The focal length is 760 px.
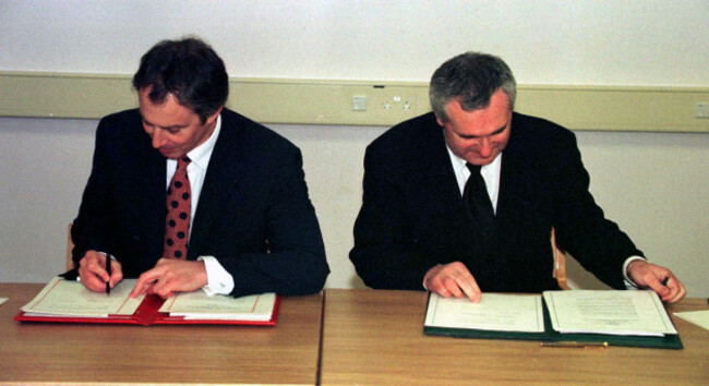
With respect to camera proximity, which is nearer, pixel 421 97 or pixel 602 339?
pixel 602 339

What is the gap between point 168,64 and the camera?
2.25 meters

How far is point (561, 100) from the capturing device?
360 cm

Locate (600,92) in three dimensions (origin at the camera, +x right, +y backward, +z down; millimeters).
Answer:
(1162, -3598, -477)

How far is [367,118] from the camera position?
11.9 feet

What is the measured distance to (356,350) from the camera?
1.89 metres

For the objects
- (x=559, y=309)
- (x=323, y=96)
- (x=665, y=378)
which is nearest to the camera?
(x=665, y=378)

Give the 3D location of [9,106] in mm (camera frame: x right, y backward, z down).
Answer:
(-1625, -3584, -408)

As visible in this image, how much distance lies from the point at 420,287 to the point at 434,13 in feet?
5.38

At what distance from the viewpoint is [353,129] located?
145 inches

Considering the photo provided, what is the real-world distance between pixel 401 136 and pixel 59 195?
6.34 feet

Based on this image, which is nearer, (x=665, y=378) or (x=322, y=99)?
(x=665, y=378)

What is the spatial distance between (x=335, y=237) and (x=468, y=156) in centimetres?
149

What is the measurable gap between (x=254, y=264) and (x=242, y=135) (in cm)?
52

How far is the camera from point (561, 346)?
1.91m

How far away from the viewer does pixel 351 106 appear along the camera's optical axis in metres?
3.60

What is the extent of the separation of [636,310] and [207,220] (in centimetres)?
132

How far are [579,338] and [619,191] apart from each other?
2.03 m

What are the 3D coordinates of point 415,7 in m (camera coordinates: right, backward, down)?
(0.28, -3.55, -0.87)

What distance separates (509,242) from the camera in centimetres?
262

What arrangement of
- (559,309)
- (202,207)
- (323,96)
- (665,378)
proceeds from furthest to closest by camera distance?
(323,96), (202,207), (559,309), (665,378)

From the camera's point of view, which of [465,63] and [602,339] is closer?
[602,339]

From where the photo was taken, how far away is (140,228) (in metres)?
2.52
